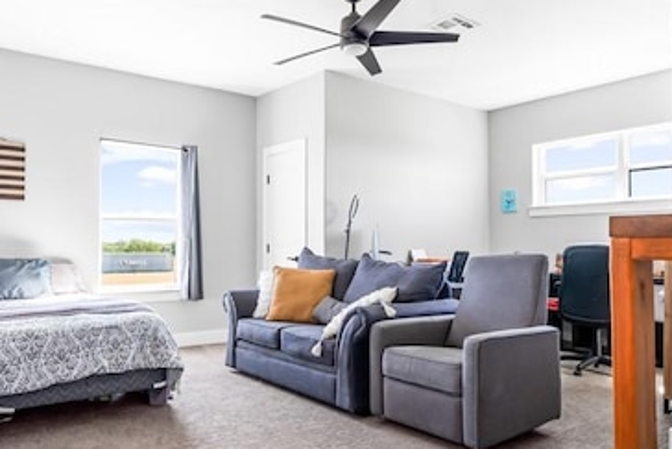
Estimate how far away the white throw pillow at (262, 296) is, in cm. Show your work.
Edges: (268, 268), (259, 318)
Physical size ≈ 40.2 cm
Size in the image = √((268 - 259)² + (318 - 268)²) = 51 px
Focal length ≈ 580 px
Distance from the camera = focal length × physical size / size in the image = 580 × 40.2 / 51 = 457.2 cm
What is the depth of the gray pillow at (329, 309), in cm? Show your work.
Edges: (313, 322), (337, 299)
Physical size ≈ 24.5 cm
Size in the image = √((337 - 313)² + (322 - 299)²) = 33 px
Distance from the camera = focal length × physical size / size in the image = 580 × 24.5 / 33 = 430.6 cm
